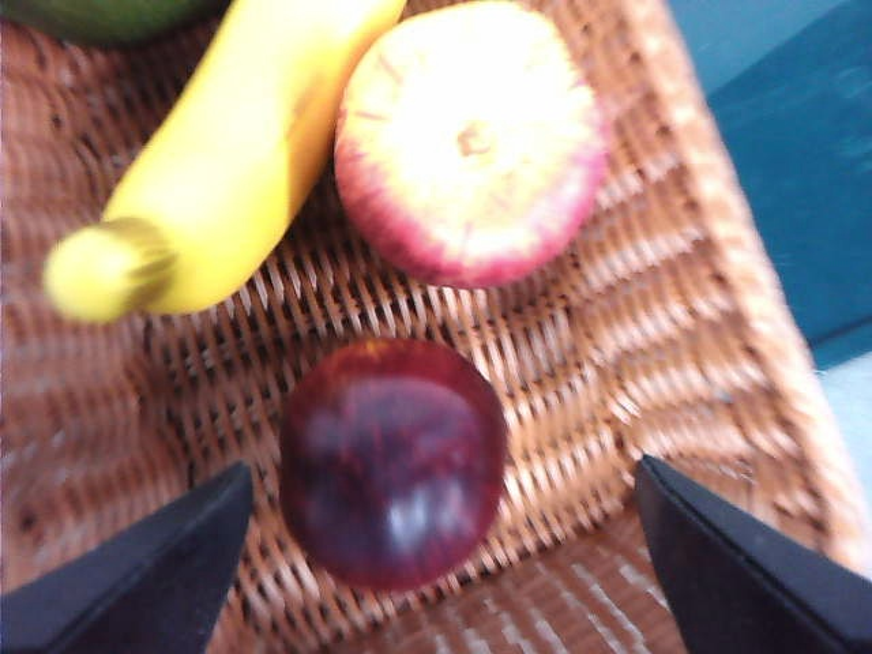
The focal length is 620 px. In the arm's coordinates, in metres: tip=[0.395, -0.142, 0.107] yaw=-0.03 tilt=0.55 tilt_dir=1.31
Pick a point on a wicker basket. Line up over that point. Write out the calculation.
Wicker basket: pixel (656, 344)
Spot straight below the gripper: (445, 473)
Gap right in the image ≈ 0.068 m
Gap up in the image ≈ 0.035 m
Image right, in the arm's axes = (cos(yaw), sin(yaw)) = (cos(-0.03), sin(-0.03)) = (1.000, -0.030)
Image up, in the arm's axes = (-sin(yaw), cos(yaw)) = (0.030, 1.000)
Move = gap right × image right + gap up × image up = 0.068 × (1.000, -0.030) + 0.035 × (0.030, 1.000) = (0.069, 0.033) m
Goal = tip + move = (0.395, -0.142) + (0.069, 0.033) = (0.464, -0.109) m
Length of the move = √(0.069² + 0.033²) = 0.076 m
Lined up already (within 0.02 m)? 0.076 ≥ 0.02, so no
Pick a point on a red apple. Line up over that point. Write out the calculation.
Red apple: pixel (470, 142)
Spot straight below the gripper: (445, 473)
Gap right in the image ≈ 0.005 m
Gap up in the image ≈ 0.072 m
Image right, in the arm's axes = (cos(yaw), sin(yaw)) = (cos(-0.03), sin(-0.03)) = (1.000, -0.030)
Image up, in the arm's axes = (-sin(yaw), cos(yaw)) = (0.030, 1.000)
Move = gap right × image right + gap up × image up = 0.005 × (1.000, -0.030) + 0.072 × (0.030, 1.000) = (0.007, 0.072) m
Goal = tip + move = (0.395, -0.142) + (0.007, 0.072) = (0.402, -0.070) m
Length of the move = √(0.007² + 0.072²) = 0.072 m
Lined up already (within 0.02 m)? 0.072 ≥ 0.02, so no
